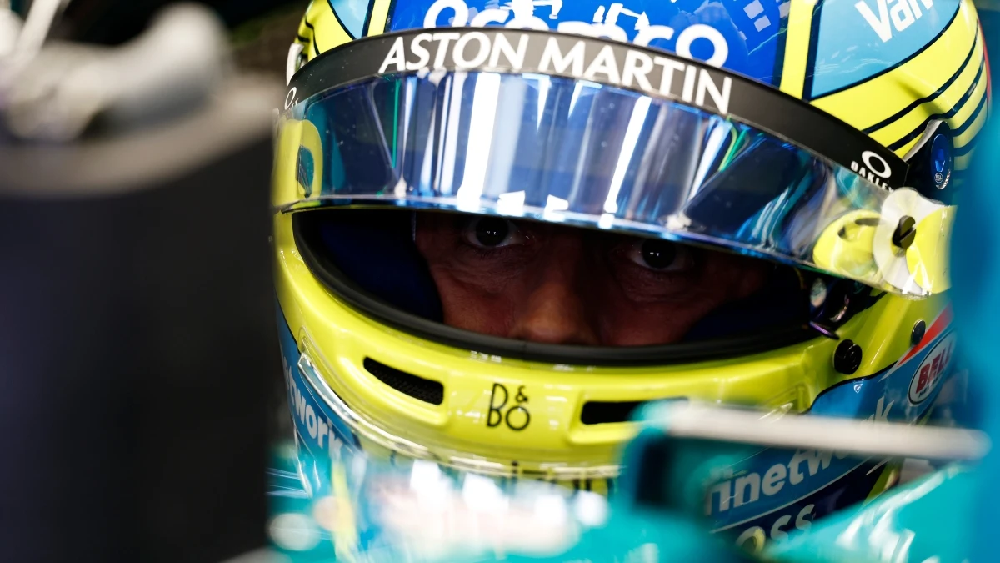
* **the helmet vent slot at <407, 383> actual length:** 32 mm
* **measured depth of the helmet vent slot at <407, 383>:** 557 mm
